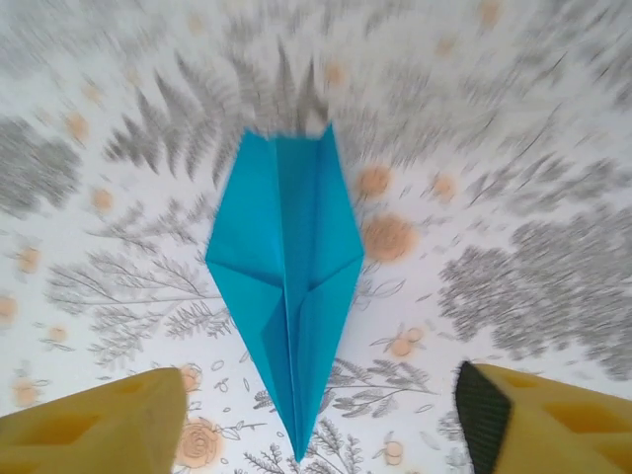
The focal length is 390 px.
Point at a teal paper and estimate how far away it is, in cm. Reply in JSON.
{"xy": [286, 254], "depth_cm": 22.2}
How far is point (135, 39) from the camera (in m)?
0.277
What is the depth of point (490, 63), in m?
0.261
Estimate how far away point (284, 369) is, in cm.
21.7
